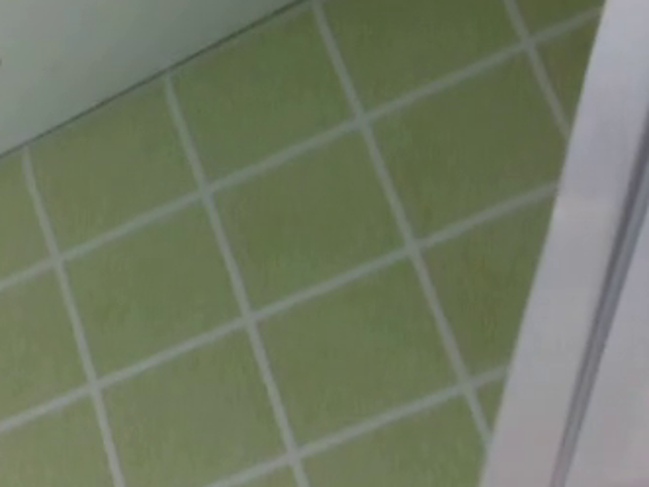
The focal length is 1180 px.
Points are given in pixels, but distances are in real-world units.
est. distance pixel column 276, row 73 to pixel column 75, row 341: 9.7cm
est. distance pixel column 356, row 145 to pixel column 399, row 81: 2.2cm
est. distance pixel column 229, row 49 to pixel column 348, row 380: 10.8cm
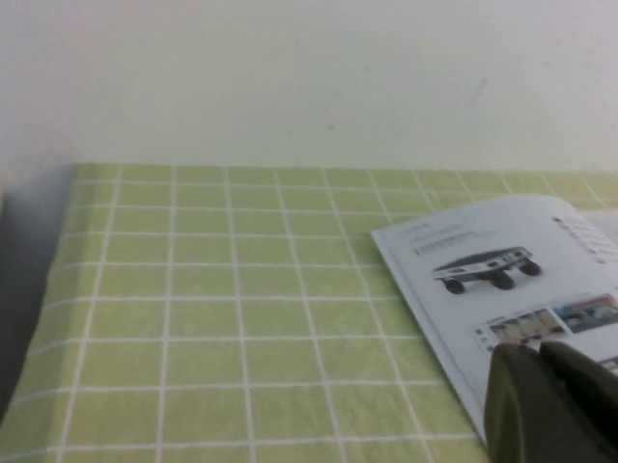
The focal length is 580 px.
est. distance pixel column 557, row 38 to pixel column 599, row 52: 5.2cm
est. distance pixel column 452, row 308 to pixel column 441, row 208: 16.5cm
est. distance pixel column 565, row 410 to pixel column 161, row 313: 34.5cm
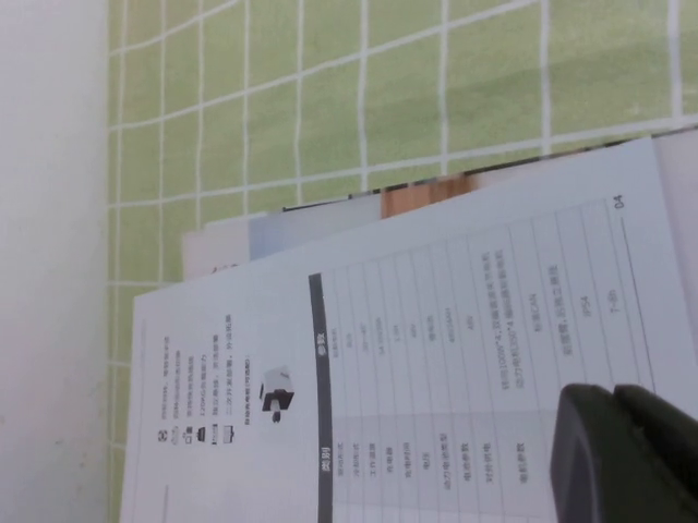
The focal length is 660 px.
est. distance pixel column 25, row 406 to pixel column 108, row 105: 19.2cm
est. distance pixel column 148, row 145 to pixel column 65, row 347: 14.1cm
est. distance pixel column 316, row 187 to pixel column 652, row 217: 16.8cm
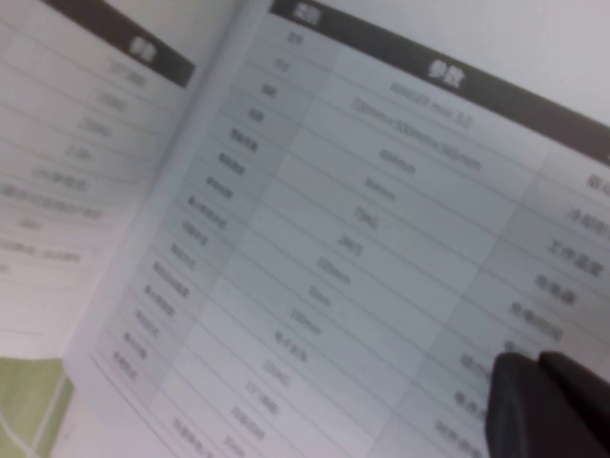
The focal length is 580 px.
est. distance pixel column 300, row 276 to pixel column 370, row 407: 4.0cm
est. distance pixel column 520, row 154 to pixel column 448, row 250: 2.9cm
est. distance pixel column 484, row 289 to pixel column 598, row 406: 5.0cm
